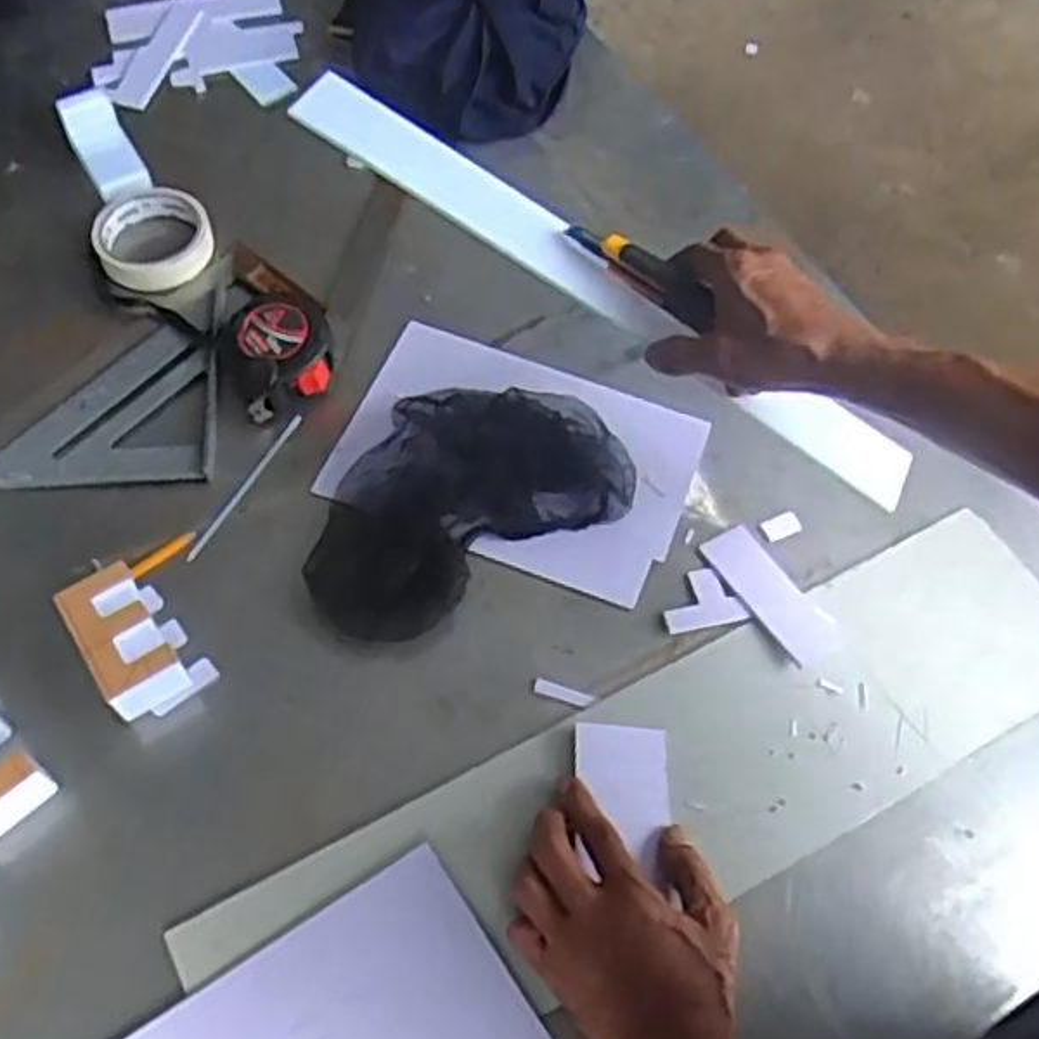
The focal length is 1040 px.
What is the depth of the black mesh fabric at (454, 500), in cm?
72.4
